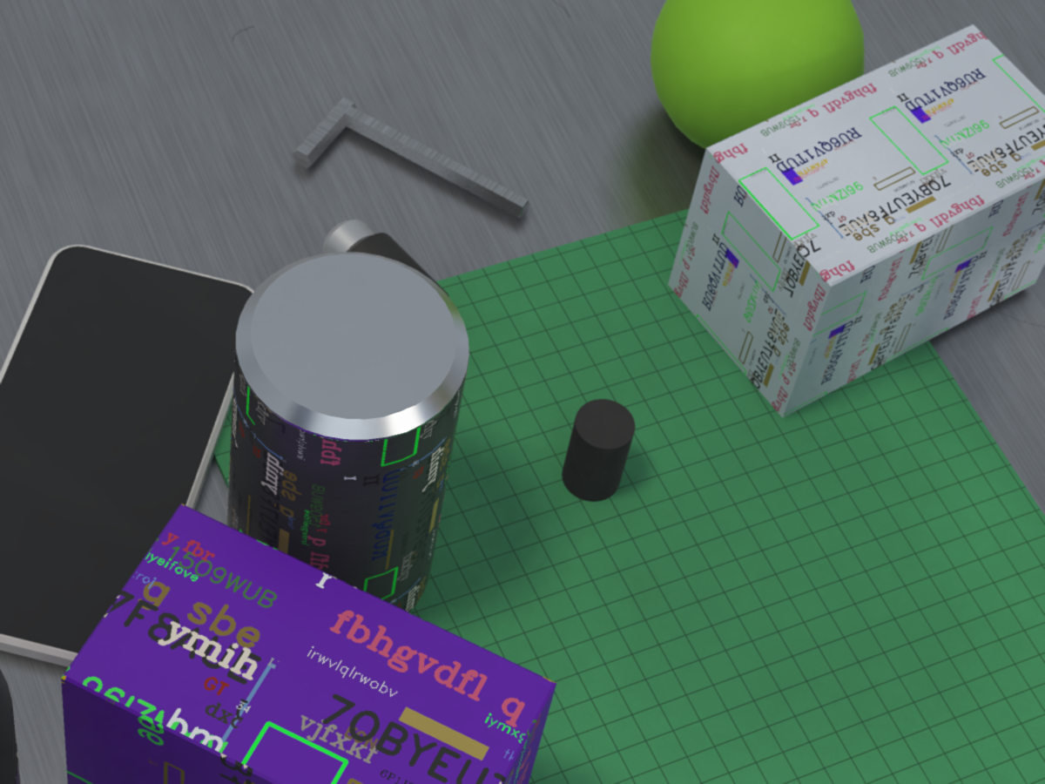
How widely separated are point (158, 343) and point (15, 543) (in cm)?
9.0

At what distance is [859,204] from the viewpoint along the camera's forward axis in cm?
79.4

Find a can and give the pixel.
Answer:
[347,418]

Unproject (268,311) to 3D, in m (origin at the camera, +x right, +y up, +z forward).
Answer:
(-0.072, 0.023, 0.680)

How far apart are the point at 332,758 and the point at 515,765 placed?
0.052 meters

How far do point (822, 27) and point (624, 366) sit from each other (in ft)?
0.461

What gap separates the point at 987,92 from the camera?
831 mm

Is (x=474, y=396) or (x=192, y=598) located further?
(x=474, y=396)

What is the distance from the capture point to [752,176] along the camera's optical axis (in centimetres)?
79.5

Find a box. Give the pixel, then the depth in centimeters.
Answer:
[868,219], 79.0 centimeters

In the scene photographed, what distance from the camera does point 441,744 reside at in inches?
25.91

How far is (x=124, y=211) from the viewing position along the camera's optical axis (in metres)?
0.853

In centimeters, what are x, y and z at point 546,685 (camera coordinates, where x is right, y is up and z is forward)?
(0.7, -8.2, 67.3)

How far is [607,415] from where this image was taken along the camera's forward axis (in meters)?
0.785

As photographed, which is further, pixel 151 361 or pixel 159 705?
pixel 151 361

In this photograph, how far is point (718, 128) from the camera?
0.865 m

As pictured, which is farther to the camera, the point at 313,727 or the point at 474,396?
the point at 474,396

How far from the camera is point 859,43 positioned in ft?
2.851

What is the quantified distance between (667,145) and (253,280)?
169 mm
